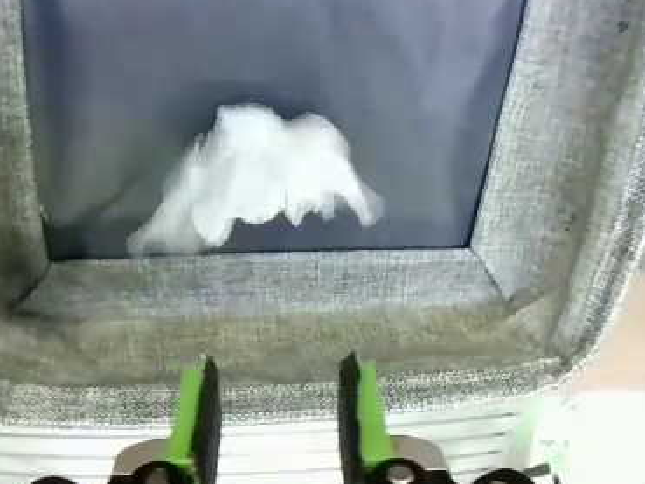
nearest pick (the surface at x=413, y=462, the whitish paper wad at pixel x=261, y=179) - The surface at x=413, y=462
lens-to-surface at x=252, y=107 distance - 10.0 inches
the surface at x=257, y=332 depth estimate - 11.6 inches
